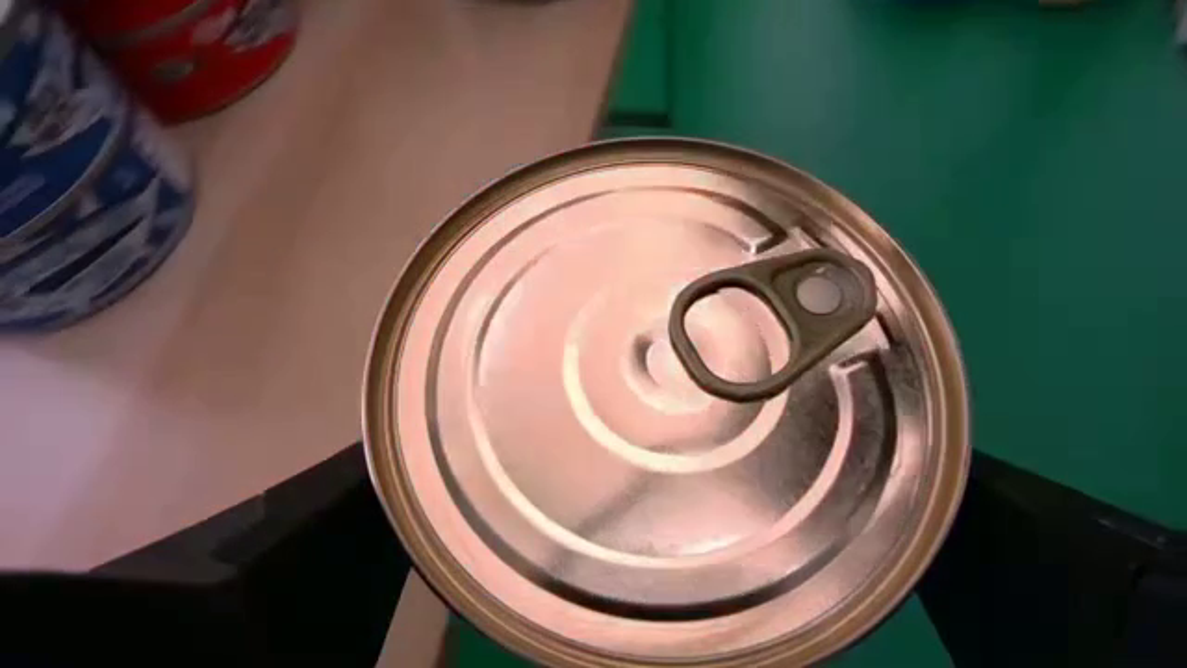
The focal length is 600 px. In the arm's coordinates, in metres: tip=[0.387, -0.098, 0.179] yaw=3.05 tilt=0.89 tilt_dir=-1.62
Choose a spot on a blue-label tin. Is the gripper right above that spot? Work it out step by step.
Blue-label tin: at (121, 225)
Spot straight below the gripper: (653, 444)
Offset right in the image ~ -0.151 m
Offset up in the image ~ 0.079 m
Image right, in the arm's axes = (cos(yaw), sin(yaw)) = (cos(3.05), sin(3.05)) = (-0.996, 0.091)
Image up, in the arm's axes = (-sin(yaw), cos(yaw)) = (-0.091, -0.996)
Move = offset right * image right + offset up * image up = -0.151 * (-0.996, 0.091) + 0.079 * (-0.091, -0.996) = (0.143, -0.092) m
Goal = tip + move = (0.387, -0.098) + (0.143, -0.092) = (0.530, -0.190) m
Length of the move = sqrt(0.143**2 + (-0.092)**2) = 0.170 m
Lined up (within 0.02 m)? 0.170 >= 0.02, so no
